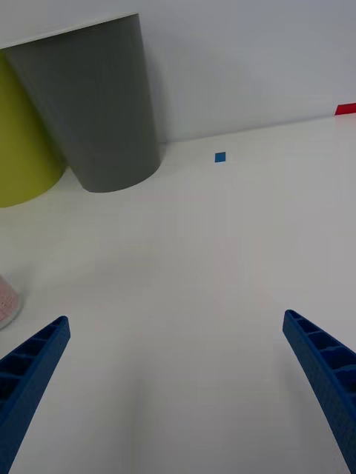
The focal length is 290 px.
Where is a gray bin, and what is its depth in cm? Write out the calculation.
Location: (96, 104)
Endpoints: (69, 29), (114, 191)
Apparent size = √((114 − 69)² + (191 − 29)²) = 168 px
Physical size ≈ 23.1 cm
Distance from the camera = focal length × physical size / apparent size = 290 × 23.1 / 168 = 39.9 cm
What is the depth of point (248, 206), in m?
0.388
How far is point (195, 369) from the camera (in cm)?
23.1
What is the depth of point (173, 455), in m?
0.189
